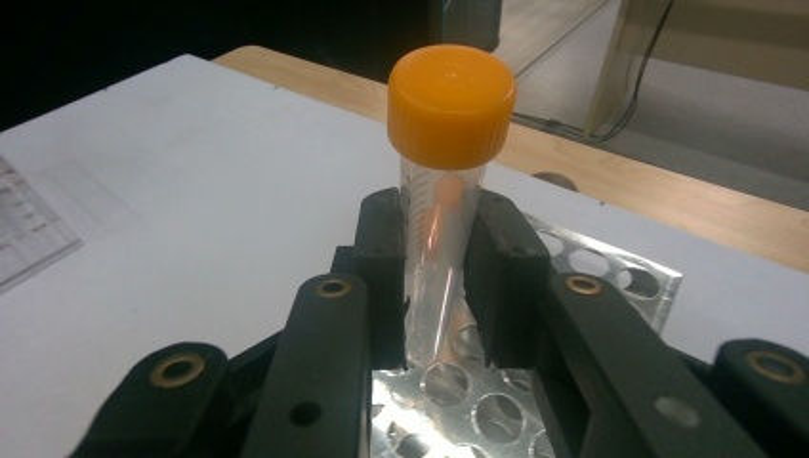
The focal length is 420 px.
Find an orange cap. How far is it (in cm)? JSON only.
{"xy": [451, 83], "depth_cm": 5.8}
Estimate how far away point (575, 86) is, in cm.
184.9
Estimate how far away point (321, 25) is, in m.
1.46
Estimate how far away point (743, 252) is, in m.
0.30
